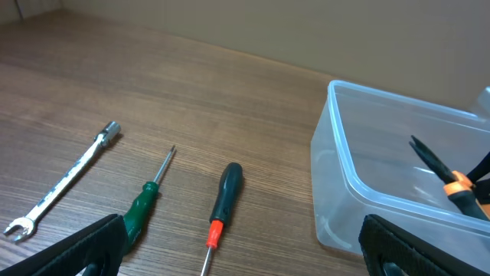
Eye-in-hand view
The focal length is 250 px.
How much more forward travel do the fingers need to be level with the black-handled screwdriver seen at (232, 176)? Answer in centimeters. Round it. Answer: 15
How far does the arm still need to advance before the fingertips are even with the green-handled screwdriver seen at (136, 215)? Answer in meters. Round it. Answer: 0.10
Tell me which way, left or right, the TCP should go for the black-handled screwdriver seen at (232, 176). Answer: left
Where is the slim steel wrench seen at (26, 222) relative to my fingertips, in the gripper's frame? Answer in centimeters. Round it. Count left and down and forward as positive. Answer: (18, 8, 8)
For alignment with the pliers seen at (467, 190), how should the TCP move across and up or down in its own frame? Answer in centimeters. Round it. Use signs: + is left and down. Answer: (-23, 8)
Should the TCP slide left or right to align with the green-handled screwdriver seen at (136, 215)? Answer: left
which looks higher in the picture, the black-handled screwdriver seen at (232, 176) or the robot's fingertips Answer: the black-handled screwdriver seen at (232, 176)
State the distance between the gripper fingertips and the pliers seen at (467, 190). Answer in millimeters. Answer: 274
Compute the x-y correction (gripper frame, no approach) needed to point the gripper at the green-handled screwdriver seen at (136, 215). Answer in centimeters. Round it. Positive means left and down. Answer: (10, 9)
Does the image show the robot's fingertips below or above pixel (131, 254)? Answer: above
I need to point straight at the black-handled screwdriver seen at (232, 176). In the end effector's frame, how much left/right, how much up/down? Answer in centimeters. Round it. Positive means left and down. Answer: (1, 8)
